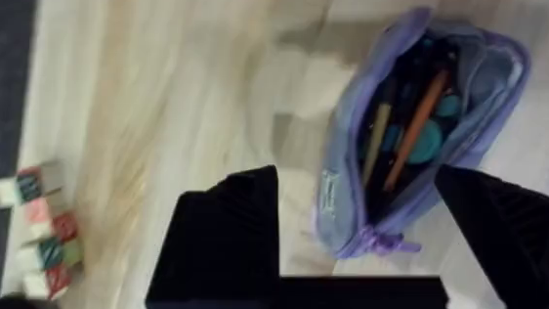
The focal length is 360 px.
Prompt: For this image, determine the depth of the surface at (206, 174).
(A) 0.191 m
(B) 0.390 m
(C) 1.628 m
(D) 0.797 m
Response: B

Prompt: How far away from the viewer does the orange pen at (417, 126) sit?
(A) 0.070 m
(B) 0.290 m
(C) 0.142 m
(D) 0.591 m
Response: B

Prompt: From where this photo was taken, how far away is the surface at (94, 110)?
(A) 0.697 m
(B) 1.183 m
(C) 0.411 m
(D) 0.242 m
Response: C

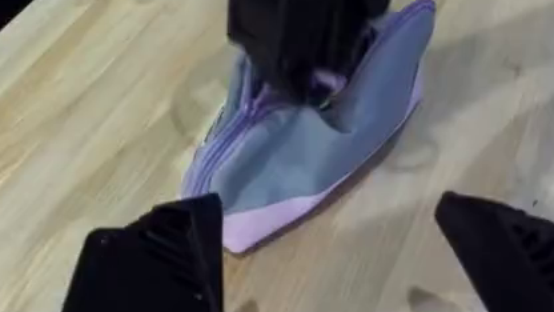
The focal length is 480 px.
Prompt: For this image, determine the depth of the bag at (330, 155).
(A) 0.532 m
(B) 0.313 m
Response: B

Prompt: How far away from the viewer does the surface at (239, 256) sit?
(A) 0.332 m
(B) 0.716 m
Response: A

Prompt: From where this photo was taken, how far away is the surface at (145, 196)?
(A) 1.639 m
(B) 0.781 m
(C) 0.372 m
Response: C

